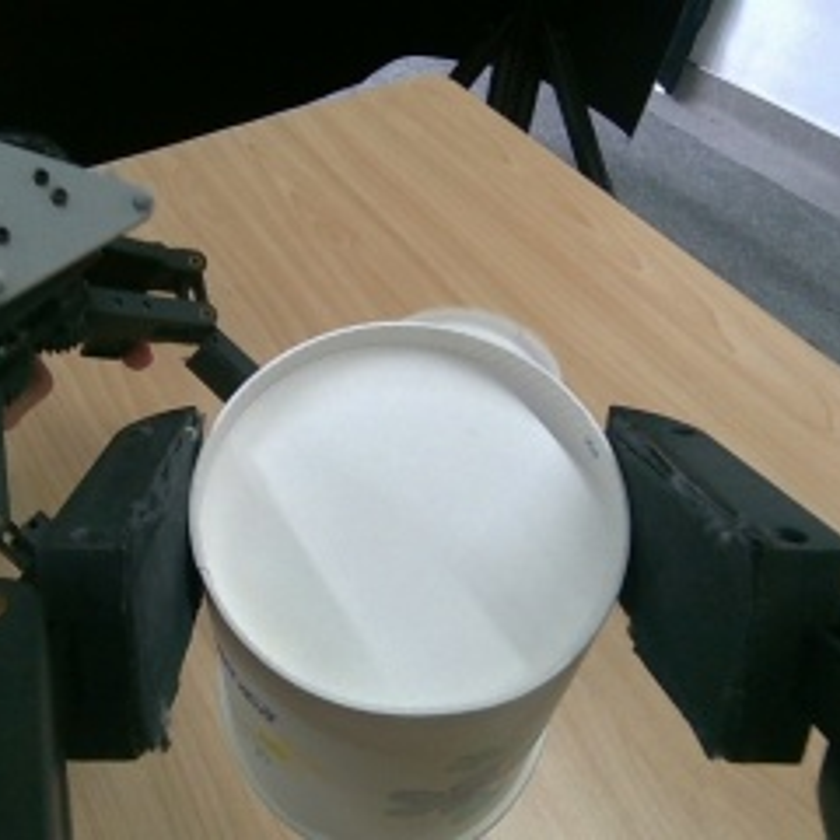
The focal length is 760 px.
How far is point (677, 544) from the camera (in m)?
0.08
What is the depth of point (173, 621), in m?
0.08
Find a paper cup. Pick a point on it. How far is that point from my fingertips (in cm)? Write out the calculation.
Where the fingertips would meet: at (394, 463), depth ≈ 11.2 cm
Paper cup: at (411, 526), depth ≈ 8.5 cm
Ahead = object depth - fingertip depth = 8.5 - 11.2 = -2.7 cm
Right of the fingertips ≈ 0.0 cm
Down from the fingertips ≈ 0.6 cm
Straight-line distance = √(ahead² + right² + down²) = √((-2.7)² + 0.0² + 0.6²) = 2.8 cm
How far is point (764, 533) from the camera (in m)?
0.07
